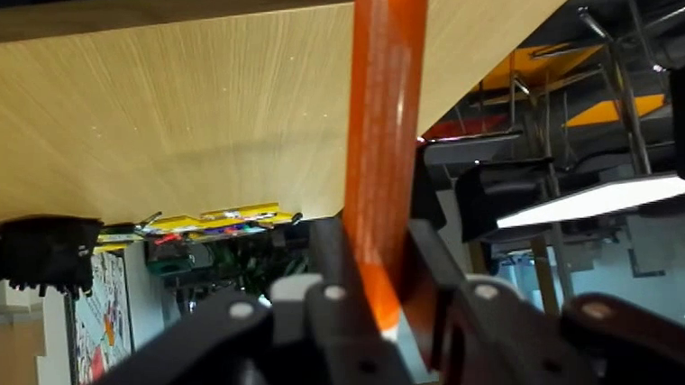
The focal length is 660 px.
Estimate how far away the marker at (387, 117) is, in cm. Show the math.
Actual size ~ 1.5 cm
Edge pixels: (349, 115), (417, 120)
Apparent size = sqrt((417 - 349)**2 + (120 - 115)**2) = 68 px
Depth = focal length * actual size / apparent size = 660 * 1.5 / 68 = 14.6 cm
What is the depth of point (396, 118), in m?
0.144
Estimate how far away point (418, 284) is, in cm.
15.5
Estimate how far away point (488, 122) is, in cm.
373.3
